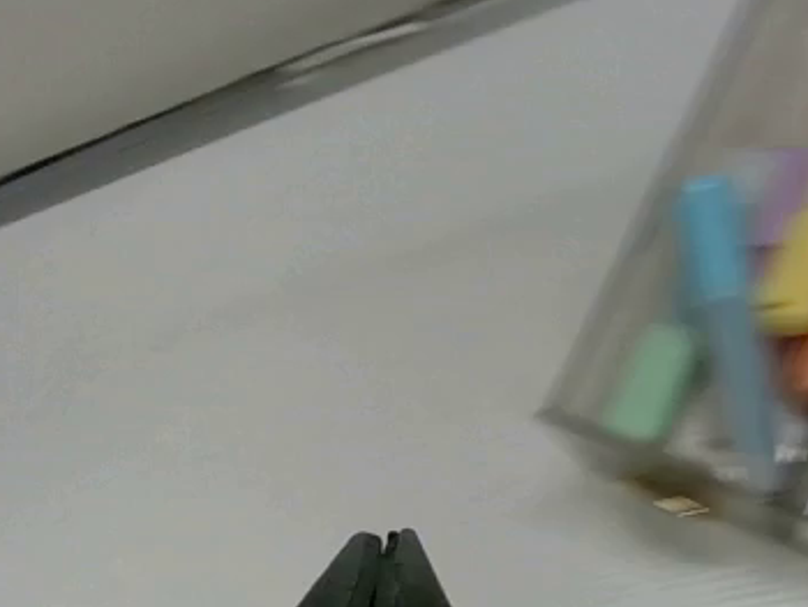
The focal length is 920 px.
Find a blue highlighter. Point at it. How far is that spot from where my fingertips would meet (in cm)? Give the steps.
Where the fingertips would meet: pixel (385, 549), depth ≈ 14.9 cm
Blue highlighter: pixel (719, 261), depth ≈ 31.4 cm
Forward = object depth − fingertip depth = 31.4 − 14.9 = 16.5 cm
Right of the fingertips ≈ 10.9 cm
Down from the fingertips ≈ -7.8 cm
Straight-line distance = √(forward² + right² + down²) = √(16.5² + 10.9² + (-7.8)²) = 21.3 cm
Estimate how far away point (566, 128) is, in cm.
41.0
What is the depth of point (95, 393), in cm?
48.2
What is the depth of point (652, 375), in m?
0.32
